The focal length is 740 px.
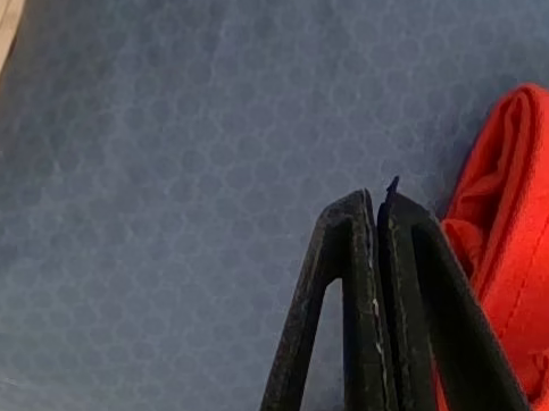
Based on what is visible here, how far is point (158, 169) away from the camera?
20.3 cm

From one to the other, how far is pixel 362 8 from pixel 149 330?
107mm

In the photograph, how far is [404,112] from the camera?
0.667 feet

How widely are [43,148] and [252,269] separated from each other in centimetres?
6.7

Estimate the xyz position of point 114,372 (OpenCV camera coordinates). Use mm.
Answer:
(-47, 49, 218)

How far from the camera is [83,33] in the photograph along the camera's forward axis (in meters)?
0.211

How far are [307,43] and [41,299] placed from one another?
10.2cm

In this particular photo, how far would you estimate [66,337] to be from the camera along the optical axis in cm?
21.5

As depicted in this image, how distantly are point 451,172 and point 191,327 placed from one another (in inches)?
3.40

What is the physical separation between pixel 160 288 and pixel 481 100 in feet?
0.343

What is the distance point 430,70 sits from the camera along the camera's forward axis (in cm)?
20.3

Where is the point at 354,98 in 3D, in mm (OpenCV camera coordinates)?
(22, -29, 201)

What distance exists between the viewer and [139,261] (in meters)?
0.207

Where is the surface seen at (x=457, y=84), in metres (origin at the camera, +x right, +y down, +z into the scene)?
(0.051, -0.033, 0.206)

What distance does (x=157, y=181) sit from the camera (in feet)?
0.667

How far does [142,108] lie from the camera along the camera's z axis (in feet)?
0.666

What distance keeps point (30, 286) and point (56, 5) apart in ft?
0.267

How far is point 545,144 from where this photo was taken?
18.7cm
